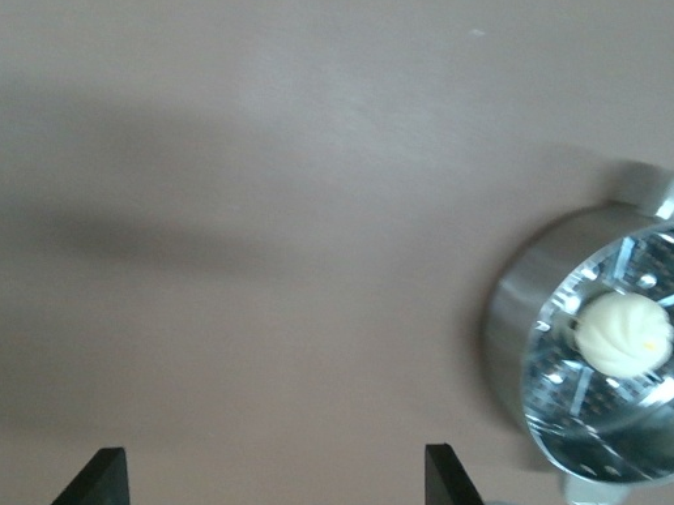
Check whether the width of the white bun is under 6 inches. yes
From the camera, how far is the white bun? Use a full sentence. The depth of the white bun is 17.3 inches.
